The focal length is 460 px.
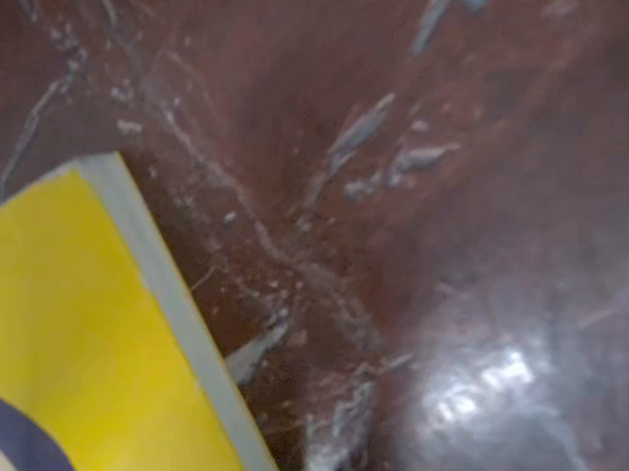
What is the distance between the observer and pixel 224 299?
8.6 centimetres

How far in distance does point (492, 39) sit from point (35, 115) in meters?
0.077

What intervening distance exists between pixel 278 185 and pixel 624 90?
5.0 cm

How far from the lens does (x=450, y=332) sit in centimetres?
8.9

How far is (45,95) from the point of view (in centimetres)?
7.8

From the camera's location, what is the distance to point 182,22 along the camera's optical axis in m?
0.077

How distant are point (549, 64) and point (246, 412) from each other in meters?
0.072

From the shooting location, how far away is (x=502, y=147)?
84 millimetres

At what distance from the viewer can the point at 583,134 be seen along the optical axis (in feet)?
0.277

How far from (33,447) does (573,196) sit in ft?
0.332

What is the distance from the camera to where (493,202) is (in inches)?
3.35

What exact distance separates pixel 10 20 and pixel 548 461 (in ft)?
0.403

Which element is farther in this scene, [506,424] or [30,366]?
[506,424]

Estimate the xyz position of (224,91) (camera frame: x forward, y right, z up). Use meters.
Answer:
(0.079, -0.016, 0.023)

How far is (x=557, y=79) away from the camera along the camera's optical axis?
8.2 centimetres

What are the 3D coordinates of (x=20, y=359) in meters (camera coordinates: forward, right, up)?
(0.072, -0.053, -0.021)

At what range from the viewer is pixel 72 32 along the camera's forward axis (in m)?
0.076

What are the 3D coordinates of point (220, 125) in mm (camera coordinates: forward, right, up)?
(80, -17, 18)
